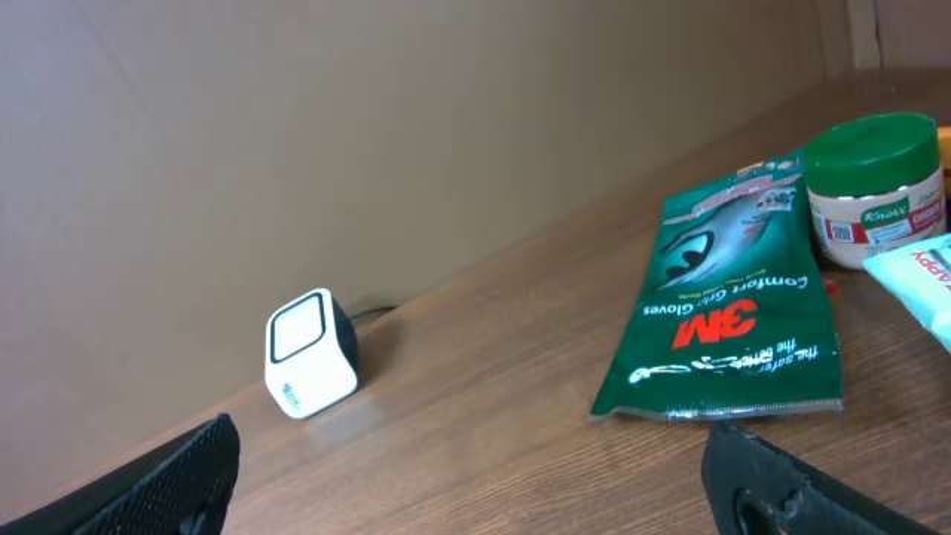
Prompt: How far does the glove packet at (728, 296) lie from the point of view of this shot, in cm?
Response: 33.1 cm.

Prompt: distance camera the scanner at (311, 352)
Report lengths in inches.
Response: The depth is 19.9 in.

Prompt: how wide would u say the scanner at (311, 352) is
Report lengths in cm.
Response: That'd be about 10.7 cm.

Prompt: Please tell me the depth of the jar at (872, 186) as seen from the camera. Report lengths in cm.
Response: Maybe 28.7 cm.

